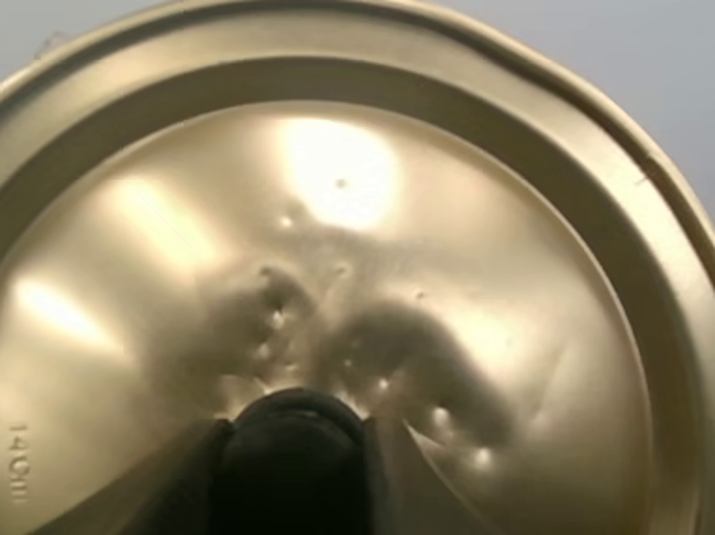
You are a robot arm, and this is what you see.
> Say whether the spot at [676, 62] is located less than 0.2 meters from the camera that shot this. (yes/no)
no
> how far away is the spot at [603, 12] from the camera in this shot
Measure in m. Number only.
0.411
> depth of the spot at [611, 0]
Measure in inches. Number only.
16.2
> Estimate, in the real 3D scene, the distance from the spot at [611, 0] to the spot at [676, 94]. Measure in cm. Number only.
7.3
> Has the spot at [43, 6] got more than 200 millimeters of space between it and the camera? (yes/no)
yes
